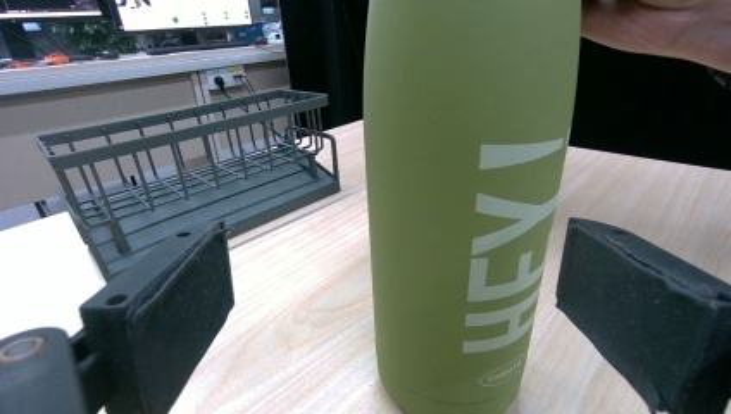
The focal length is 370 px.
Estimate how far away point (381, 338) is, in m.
0.161
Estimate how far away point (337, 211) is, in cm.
37.1
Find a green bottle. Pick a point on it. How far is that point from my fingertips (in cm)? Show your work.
Where the fingertips would meet: at (399, 228), depth ≈ 11.2 cm
Green bottle: at (473, 59), depth ≈ 9.4 cm
Forward = object depth - fingertip depth = 9.4 - 11.2 = -1.8 cm
Right of the fingertips ≈ 1.7 cm
Down from the fingertips ≈ -4.4 cm
Straight-line distance = √(forward² + right² + down²) = √((-1.8)² + 1.7² + (-4.4)²) = 5.0 cm
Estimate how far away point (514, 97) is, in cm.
9.7
